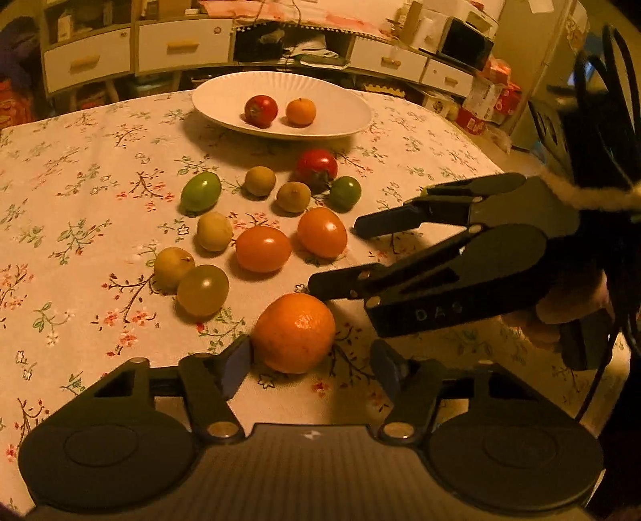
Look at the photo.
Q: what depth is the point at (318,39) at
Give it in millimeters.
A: About 1036 mm from the camera.
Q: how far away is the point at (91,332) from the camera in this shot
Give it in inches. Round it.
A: About 6 in.
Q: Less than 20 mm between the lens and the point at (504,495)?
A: no
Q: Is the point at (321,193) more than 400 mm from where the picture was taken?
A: no
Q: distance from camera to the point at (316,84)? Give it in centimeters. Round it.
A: Close to 36 cm.
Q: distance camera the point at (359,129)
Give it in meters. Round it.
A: About 0.28 m.
